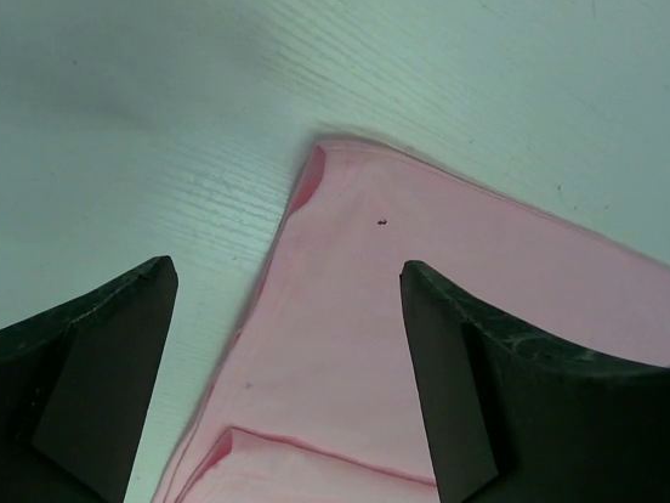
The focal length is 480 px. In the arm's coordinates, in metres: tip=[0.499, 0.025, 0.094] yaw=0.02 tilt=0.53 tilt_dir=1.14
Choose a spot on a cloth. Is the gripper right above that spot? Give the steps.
Cloth: pixel (307, 418)
Spot straight below the gripper: (251, 190)
Error right in the picture ≈ 0.028 m
Error up in the picture ≈ -0.150 m
Picture right, in the arm's axes = (cos(yaw), sin(yaw)) = (cos(0.02), sin(0.02)) = (1.000, 0.020)
Picture up, in the arm's axes = (-sin(yaw), cos(yaw)) = (-0.020, 1.000)
Move = error right × picture right + error up × picture up = 0.028 × (1.000, 0.020) + (-0.150) × (-0.020, 1.000) = (0.031, -0.149) m
New position = tip + move = (0.499, 0.025) + (0.031, -0.149) = (0.530, -0.124) m
Length of the move = √(0.031² + (-0.149)²) = 0.152 m
Lined up (within 0.02 m)? 0.152 ≥ 0.02, so no
